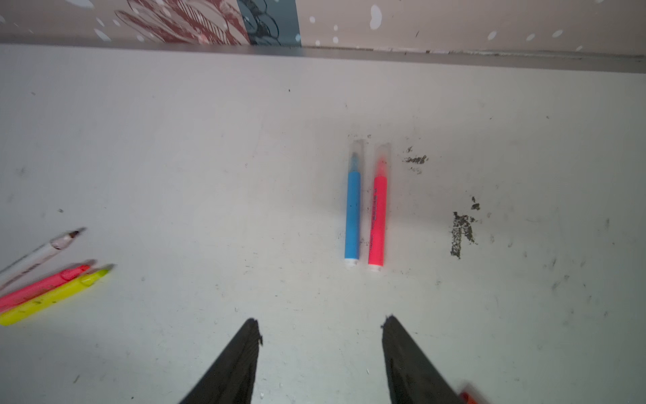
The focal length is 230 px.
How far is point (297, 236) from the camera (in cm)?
26.1
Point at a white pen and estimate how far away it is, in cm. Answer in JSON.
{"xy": [55, 247], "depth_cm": 26.9}
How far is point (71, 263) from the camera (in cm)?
27.4
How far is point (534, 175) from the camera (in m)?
0.258
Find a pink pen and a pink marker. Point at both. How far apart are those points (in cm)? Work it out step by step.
Pink pen: at (72, 272), depth ≈ 26.1 cm
Pink marker: at (378, 223), depth ≈ 24.5 cm
Offset in the image plane ≈ 35.2 cm
Depth offset = 26.1 - 24.5 = 1.6 cm
Straight-line distance = √(offset in the image plane² + depth offset²) = √(35.2² + 1.6²) = 35.2 cm
